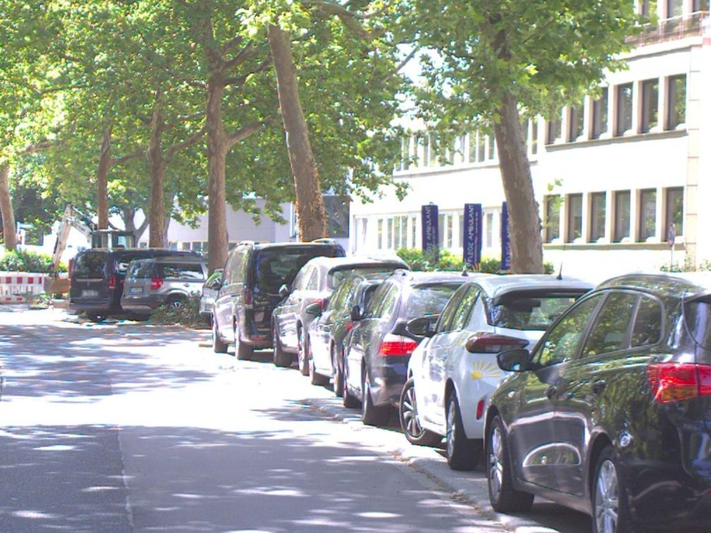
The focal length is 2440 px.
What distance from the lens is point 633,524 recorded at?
1237cm

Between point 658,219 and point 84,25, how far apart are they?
16.3m

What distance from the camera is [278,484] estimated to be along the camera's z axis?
1676 centimetres

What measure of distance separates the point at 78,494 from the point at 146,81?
153 feet

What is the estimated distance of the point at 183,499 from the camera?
51.4ft

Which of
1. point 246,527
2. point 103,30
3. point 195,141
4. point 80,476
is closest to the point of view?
point 246,527

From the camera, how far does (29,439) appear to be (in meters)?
21.3

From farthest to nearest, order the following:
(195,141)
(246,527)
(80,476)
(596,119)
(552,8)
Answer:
1. (195,141)
2. (596,119)
3. (552,8)
4. (80,476)
5. (246,527)

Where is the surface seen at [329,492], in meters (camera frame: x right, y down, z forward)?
(-0.17, 1.50, 16.20)

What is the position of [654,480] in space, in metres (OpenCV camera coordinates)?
(1.43, 1.01, 11.69)

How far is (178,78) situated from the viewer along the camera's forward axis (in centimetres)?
6397

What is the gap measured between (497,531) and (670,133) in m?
51.0

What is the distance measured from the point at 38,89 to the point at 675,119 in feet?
58.6

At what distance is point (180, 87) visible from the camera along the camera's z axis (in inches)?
2720

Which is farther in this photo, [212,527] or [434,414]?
[434,414]

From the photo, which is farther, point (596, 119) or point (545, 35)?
point (596, 119)

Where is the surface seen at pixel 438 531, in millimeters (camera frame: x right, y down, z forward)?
(466, 1491, 13787)

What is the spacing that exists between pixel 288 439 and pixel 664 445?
9.84 m

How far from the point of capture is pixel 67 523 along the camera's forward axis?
14220mm

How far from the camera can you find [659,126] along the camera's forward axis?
64.6 m

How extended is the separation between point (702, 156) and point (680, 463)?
168 ft

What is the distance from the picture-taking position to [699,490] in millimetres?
11557

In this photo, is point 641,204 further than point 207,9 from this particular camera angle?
Yes
